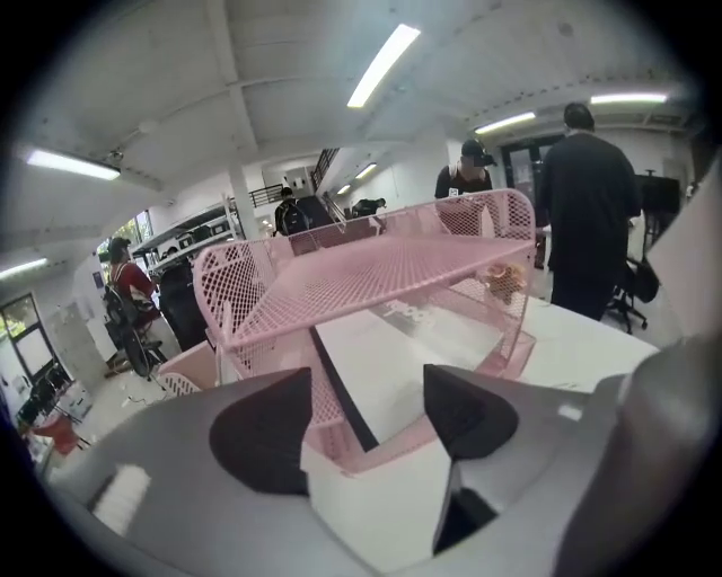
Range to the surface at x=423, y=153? 300.9 centimetres
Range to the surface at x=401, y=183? 390.5 centimetres
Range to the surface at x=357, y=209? 366.9 centimetres
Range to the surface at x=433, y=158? 287.5 centimetres
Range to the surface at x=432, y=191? 327.7 centimetres
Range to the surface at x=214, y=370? 48.6 centimetres
